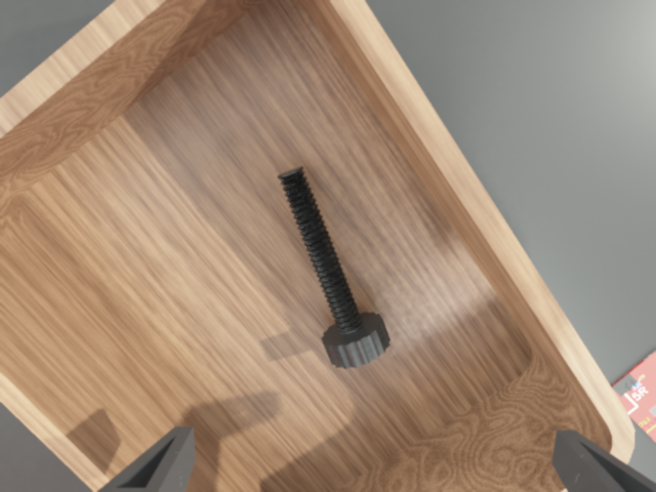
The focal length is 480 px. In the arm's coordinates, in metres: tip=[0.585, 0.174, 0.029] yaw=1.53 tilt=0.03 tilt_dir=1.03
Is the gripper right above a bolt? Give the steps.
Bolt: pixel (351, 329)
Where the gripper would land: (356, 343)
Error right in the image ~ -0.002 m
Error up in the image ~ 0.011 m
Image right, in the arm's axes = (cos(yaw), sin(yaw)) = (cos(1.53), sin(1.53)) = (0.041, 0.999)
Image up, in the arm's axes = (-sin(yaw), cos(yaw)) = (-0.999, 0.041)
Move = error right * image right + error up * image up = -0.002 * (0.041, 0.999) + 0.011 * (-0.999, 0.041) = (-0.011, -0.002) m
Goal = tip + move = (0.585, 0.174) + (-0.011, -0.002) = (0.574, 0.172) m
Length of the move = sqrt((-0.011)**2 + (-0.002)**2) = 0.011 m
Lined up (within 0.02 m)? 0.011 < 0.02, so yes
